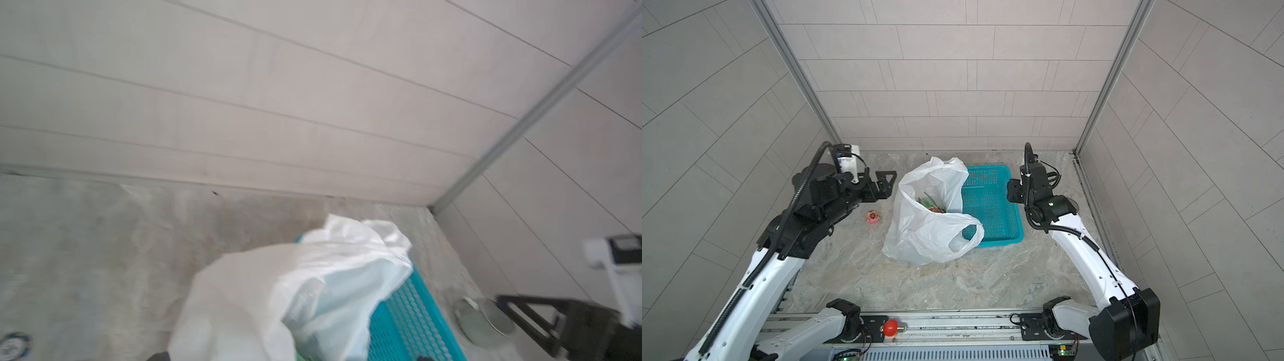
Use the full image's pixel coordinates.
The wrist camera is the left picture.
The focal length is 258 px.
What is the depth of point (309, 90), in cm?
53.0
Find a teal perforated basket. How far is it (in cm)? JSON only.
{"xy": [400, 352], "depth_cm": 52.4}
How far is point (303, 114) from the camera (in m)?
0.569
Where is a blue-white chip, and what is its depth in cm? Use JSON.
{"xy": [9, 347], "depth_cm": 33.6}
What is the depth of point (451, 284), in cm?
70.4
